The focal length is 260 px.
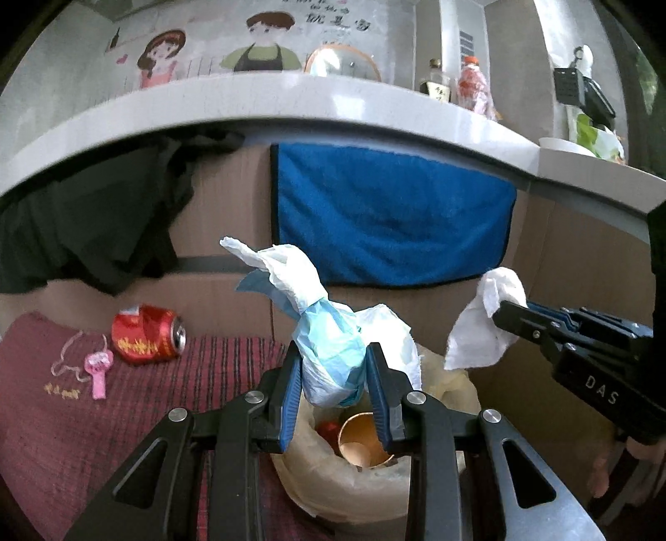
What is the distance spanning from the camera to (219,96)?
187mm

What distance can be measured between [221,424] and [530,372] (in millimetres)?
475

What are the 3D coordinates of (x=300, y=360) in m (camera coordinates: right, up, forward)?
(-0.014, -0.033, 0.103)

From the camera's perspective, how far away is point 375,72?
61.9cm

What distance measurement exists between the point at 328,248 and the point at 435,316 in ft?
0.724

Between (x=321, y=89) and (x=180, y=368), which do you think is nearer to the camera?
(x=321, y=89)

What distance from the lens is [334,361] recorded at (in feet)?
0.336

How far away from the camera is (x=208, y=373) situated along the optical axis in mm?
271

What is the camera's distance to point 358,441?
0.247 meters

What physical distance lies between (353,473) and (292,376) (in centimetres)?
15.5

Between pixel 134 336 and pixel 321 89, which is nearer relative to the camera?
pixel 321 89

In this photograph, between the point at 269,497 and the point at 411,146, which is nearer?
the point at 269,497

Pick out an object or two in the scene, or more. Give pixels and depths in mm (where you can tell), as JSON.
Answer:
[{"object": "dark red cloth", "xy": [125, 416]}, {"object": "paper cup", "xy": [362, 441], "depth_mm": 246}, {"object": "string", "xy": [98, 368]}, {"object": "blue towel", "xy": [387, 217], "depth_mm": 291}, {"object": "lined trash bin", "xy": [333, 487], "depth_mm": 170}, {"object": "red can", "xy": [148, 335], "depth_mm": 253}]

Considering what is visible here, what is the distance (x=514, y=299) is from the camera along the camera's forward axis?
13.7 centimetres

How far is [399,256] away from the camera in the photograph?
31.5 cm

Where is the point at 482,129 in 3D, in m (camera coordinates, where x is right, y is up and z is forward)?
(0.190, 0.195, 0.245)

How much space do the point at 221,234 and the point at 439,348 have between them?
40.2 cm

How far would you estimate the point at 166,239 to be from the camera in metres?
0.241
